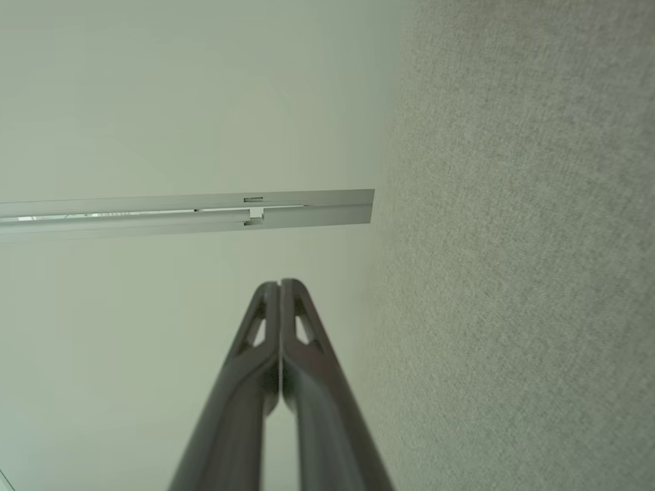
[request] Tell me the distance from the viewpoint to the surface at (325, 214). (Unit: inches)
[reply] 30.6 inches.
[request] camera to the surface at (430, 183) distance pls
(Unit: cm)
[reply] 28.2 centimetres.
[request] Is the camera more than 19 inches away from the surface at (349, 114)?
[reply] Yep.
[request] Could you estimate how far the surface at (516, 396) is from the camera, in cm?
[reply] 20.2 centimetres.
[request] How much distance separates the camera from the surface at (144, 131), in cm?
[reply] 63.6 centimetres.
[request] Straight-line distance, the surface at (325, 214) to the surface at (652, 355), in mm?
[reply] 652 millimetres.
